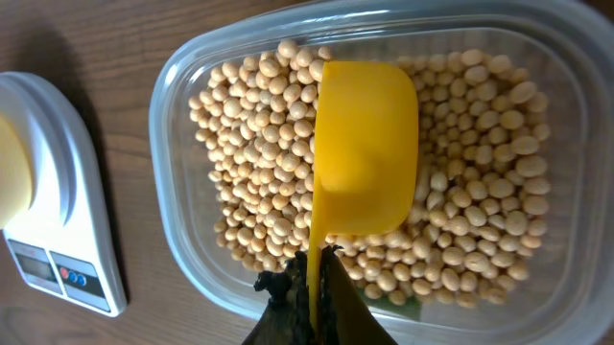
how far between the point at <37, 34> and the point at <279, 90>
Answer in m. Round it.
about 0.26 metres
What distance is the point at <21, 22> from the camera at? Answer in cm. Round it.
about 27 centimetres
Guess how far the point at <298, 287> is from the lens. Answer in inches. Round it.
about 3 inches
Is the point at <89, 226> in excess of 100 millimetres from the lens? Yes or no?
yes
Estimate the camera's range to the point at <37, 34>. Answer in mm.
about 265 millimetres
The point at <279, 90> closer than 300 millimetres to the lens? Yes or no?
yes
